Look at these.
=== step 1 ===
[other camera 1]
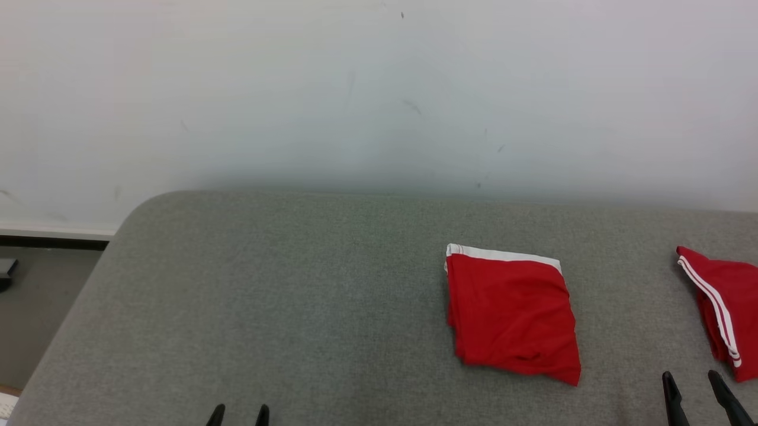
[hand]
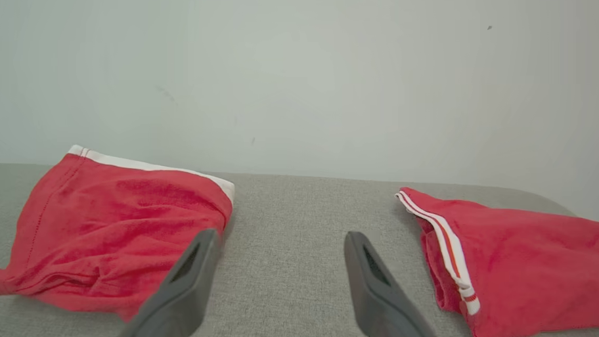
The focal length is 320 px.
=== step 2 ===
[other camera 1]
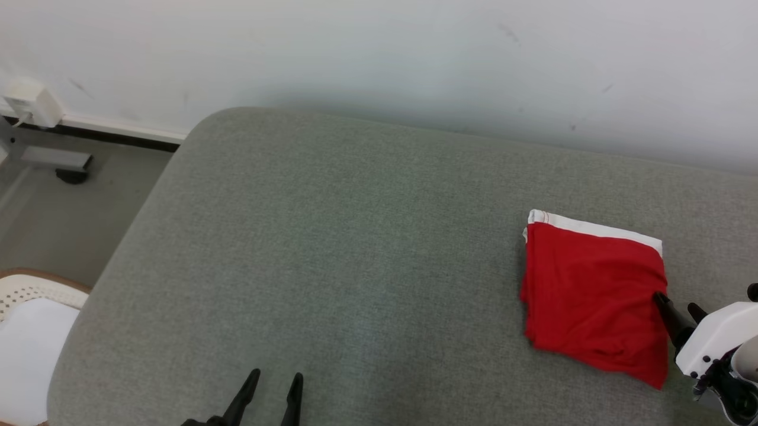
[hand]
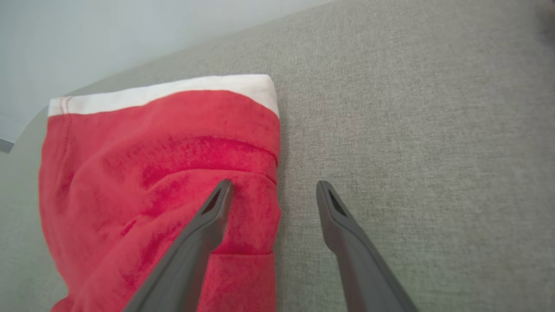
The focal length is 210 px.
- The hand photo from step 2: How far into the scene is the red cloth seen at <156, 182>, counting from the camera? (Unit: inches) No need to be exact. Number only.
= 5
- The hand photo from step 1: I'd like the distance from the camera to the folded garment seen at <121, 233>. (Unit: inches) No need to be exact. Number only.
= 9
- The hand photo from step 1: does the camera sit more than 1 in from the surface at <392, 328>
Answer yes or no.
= yes
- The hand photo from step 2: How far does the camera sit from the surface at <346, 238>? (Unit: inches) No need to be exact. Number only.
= 3
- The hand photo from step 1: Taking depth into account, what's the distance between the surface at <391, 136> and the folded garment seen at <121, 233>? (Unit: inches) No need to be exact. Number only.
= 18
